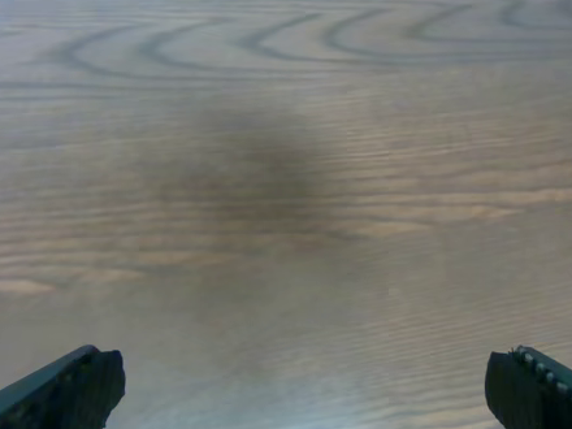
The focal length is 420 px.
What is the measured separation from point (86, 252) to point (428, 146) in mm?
349

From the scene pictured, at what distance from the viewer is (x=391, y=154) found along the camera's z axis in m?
0.437

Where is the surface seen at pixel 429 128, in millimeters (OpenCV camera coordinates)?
(156, -94, 453)

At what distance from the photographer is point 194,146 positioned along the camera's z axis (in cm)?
42.4

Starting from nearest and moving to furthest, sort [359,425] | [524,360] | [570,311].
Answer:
1. [524,360]
2. [359,425]
3. [570,311]

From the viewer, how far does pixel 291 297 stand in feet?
1.222

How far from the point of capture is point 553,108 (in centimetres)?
47.6

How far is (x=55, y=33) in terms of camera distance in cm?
46.6

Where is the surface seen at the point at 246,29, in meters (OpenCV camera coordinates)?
(-0.044, -0.211, 0.487)

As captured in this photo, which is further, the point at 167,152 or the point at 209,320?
the point at 167,152

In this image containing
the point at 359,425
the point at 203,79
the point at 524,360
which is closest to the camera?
the point at 524,360

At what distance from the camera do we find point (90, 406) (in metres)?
0.093

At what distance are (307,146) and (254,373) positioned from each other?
224 millimetres

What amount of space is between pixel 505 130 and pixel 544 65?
12.2 cm

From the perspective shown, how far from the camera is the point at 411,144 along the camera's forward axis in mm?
443

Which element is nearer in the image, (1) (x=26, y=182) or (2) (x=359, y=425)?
(2) (x=359, y=425)

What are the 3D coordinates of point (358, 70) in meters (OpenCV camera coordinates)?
(0.082, -0.162, 0.475)

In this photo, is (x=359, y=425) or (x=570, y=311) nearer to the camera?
(x=359, y=425)

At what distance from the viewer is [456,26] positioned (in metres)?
0.514

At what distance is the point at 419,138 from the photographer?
1.465 feet

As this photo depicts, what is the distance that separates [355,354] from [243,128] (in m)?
0.245

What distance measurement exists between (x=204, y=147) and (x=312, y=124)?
0.114 metres

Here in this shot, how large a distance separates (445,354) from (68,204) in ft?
1.190
